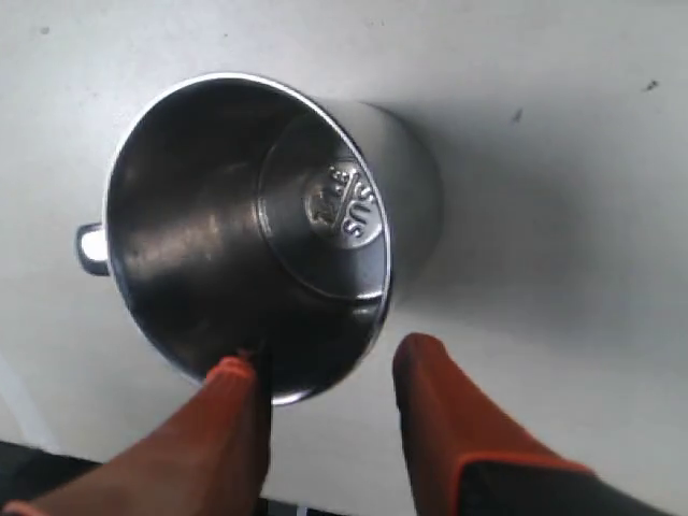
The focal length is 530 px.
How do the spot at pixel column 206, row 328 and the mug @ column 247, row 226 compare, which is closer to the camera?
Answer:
spot at pixel column 206, row 328
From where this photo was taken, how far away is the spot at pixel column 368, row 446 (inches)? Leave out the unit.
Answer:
8.7
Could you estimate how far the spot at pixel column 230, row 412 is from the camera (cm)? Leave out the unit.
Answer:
8.3
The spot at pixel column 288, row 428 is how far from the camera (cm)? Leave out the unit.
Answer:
23.4
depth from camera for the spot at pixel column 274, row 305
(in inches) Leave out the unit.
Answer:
7.5
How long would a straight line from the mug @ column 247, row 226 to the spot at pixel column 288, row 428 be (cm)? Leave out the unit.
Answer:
9.5
